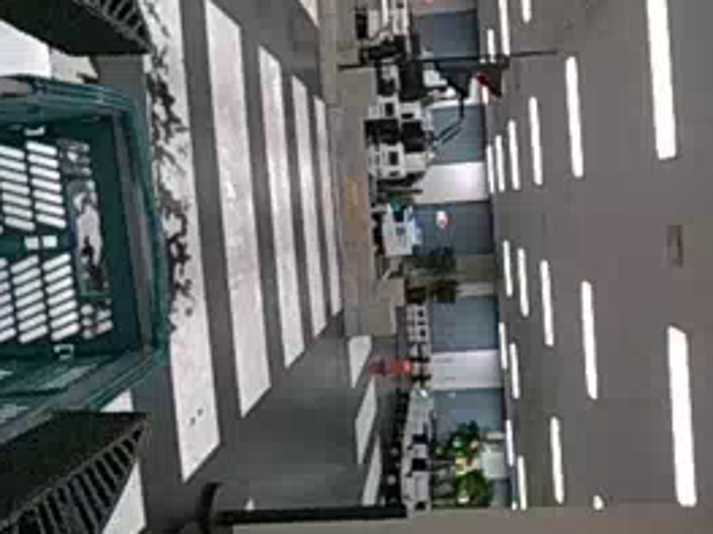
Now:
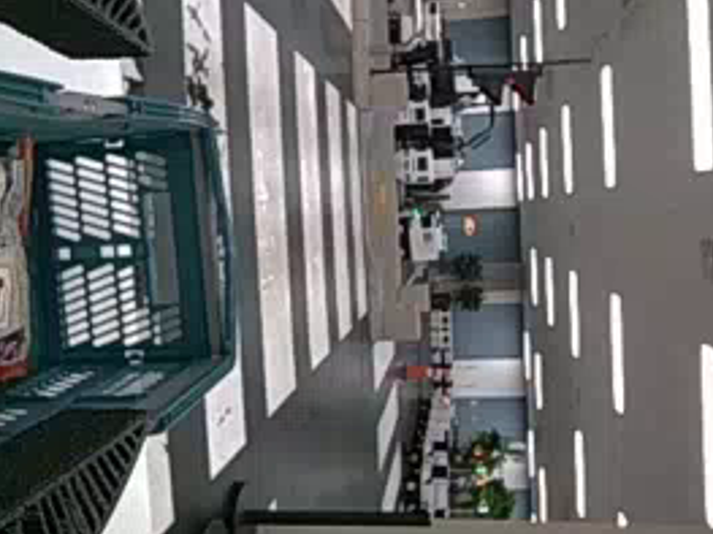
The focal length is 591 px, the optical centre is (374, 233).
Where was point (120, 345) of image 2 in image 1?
[48, 340]
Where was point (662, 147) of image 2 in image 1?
[627, 136]
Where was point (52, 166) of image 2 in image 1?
out of view
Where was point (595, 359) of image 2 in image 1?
[568, 347]
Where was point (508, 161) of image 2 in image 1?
[478, 154]
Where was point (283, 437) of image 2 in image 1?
[258, 437]
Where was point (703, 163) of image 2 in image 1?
[666, 151]
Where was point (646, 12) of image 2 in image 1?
[608, 2]
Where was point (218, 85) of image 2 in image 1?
[179, 82]
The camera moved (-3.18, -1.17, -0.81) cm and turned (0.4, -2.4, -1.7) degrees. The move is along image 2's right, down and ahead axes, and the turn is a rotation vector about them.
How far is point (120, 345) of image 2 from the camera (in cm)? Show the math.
Match in image 1: (48, 340)
Lens distortion: small
Without the rotation = (48, 340) rotated by (-0.4, 2.4, 1.7) degrees = (76, 333)
Parallax in x = 76 - 120 = -44 px
Pixels from centre = 76 - 374 = -298 px
Depth = (focal length * move right - pixels from centre * move ahead) / parallax = (591 * (-3.18) - (-298) * (-0.81)) / (-44) = (-1879.38 - 241.38) / (-44) = -2120.76 / (-44) = 48.2 cm
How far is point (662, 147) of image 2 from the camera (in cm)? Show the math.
Match in image 1: (627, 136)
Lens distortion: small
Without the rotation = (627, 136) rotated by (-0.4, 2.4, 1.7) degrees = (659, 146)
Parallax in x = 659 - 662 = -3 px, too small to triangulate
Depth by eye ~ 461.2 cm
